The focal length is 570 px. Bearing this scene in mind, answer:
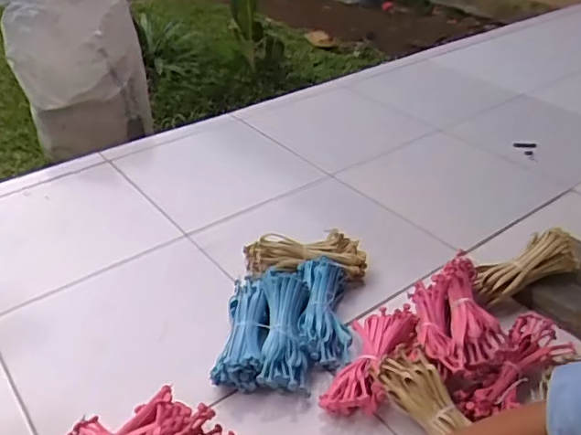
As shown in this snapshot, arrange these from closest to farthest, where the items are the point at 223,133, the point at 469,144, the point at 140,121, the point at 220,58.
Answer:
the point at 469,144 → the point at 223,133 → the point at 140,121 → the point at 220,58

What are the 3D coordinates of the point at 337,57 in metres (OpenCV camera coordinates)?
(0.213, -0.735, 2.600)

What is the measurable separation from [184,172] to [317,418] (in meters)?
0.91

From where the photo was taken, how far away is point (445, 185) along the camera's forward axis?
4.400 feet

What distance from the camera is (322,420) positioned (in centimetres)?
80.9

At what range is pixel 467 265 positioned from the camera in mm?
908

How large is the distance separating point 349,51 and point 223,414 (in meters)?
2.13

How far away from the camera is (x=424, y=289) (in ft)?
3.04

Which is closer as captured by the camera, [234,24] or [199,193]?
[199,193]

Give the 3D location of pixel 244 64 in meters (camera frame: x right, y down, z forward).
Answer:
(-0.182, -0.609, 2.257)

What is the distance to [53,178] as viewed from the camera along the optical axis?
1297mm

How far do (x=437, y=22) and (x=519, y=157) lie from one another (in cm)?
157.0

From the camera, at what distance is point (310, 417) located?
82.4cm

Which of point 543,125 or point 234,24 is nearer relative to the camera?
point 543,125

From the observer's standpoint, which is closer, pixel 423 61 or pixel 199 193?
pixel 199 193

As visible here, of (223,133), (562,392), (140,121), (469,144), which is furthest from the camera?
(140,121)

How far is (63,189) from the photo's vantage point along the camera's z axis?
128.2 cm

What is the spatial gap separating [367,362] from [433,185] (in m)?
0.64

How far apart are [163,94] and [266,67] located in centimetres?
49.9

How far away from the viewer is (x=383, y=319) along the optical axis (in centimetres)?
90.0

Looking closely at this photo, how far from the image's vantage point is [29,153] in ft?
6.30

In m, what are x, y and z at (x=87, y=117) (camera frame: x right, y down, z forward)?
(-0.560, -0.276, 1.568)

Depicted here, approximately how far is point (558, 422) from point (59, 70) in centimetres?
140.9
